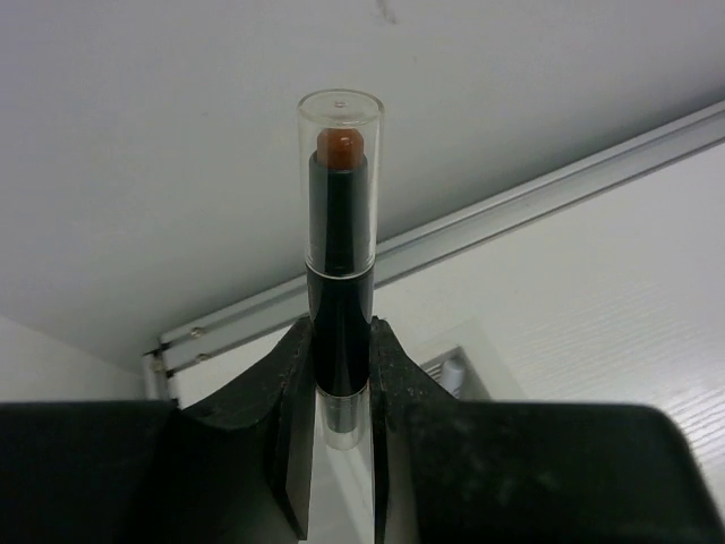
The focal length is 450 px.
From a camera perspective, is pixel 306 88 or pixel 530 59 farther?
pixel 530 59

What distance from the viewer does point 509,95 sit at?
14.75 inches

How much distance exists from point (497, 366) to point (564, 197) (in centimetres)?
26.6

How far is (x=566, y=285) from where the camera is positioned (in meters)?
0.386

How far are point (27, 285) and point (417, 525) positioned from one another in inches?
16.89

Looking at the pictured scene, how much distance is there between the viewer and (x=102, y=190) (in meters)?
0.312

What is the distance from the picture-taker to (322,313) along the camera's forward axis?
115 millimetres

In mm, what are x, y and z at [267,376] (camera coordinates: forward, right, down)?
(94, -21, 22)

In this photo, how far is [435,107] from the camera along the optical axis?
357 mm

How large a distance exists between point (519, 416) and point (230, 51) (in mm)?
290

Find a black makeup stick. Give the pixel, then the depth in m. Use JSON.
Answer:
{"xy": [338, 227], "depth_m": 0.098}

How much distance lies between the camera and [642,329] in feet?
1.176

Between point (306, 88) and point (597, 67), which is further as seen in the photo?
point (597, 67)

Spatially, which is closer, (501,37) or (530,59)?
(501,37)

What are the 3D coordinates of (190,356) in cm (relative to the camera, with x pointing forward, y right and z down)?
(42.6, -16.9, 8.1)

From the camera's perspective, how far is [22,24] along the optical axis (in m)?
0.221

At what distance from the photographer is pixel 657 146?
0.451 metres

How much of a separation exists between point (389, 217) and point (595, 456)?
0.422m
